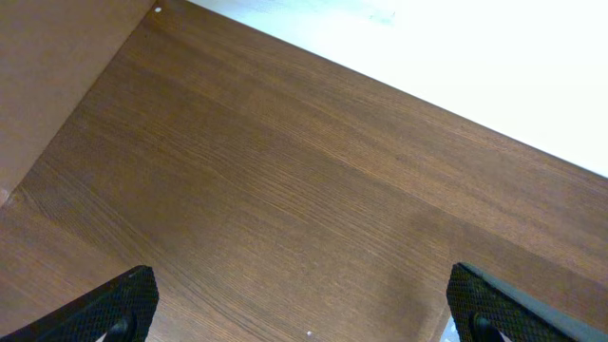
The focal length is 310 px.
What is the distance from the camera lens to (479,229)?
1.420 feet

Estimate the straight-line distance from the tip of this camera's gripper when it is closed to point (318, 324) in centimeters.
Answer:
35.5

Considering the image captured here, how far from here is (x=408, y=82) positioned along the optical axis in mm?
488

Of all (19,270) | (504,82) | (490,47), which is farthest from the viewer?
(19,270)

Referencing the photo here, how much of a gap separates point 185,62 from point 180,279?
1.156 feet

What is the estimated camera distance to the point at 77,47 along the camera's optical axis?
1.556ft

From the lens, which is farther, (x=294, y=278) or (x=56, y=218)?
(x=56, y=218)

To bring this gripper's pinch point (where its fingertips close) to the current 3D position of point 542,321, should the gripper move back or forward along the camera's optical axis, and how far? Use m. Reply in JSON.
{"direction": "back", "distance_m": 0.035}

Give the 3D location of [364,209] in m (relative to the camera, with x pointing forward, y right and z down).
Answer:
(0.446, 0.086, 0.054)

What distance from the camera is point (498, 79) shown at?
40.6 cm

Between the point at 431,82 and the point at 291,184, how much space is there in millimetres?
267

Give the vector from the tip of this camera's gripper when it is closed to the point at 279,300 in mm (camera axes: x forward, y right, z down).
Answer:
(322, -33, 141)

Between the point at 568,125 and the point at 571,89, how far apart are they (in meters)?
0.069

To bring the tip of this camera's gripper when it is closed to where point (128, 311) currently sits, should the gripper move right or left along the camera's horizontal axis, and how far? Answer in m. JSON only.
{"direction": "left", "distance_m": 0.046}

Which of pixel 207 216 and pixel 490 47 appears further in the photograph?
pixel 207 216

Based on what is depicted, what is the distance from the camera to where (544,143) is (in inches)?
17.79

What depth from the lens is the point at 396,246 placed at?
0.431 metres

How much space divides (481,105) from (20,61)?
2.148 ft

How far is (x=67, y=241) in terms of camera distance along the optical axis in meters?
0.450

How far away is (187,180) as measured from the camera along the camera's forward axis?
1.534 ft

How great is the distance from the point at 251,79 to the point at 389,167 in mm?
265

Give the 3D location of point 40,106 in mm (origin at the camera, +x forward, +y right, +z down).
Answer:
(462, -400, -98)

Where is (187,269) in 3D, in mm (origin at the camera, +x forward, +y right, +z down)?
(433, -165, 137)

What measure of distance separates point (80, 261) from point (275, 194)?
0.977 feet

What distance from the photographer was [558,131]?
43.0 centimetres

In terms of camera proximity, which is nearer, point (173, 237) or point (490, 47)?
point (490, 47)

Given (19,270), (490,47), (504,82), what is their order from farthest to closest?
(19,270)
(504,82)
(490,47)
